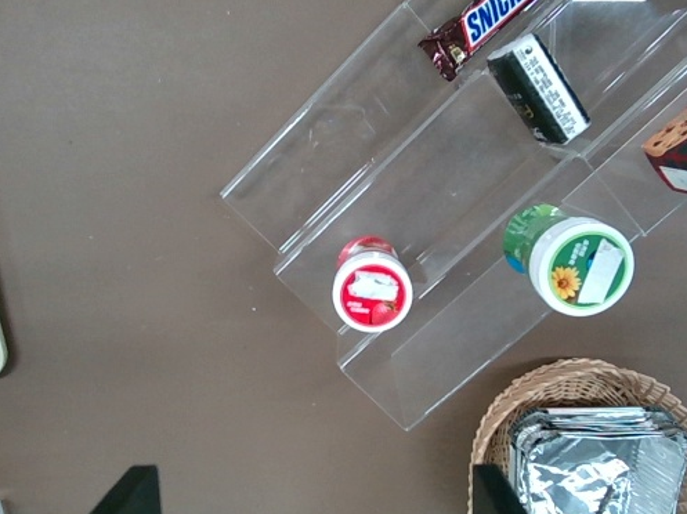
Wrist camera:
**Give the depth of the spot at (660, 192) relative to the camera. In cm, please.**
36.8 centimeters

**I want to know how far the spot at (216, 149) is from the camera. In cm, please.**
51.3 centimeters

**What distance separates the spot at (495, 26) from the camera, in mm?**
440 millimeters

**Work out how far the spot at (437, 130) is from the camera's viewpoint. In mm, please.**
504 millimeters

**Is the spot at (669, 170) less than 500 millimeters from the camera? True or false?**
True

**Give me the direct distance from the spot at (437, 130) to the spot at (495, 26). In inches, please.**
4.0 inches

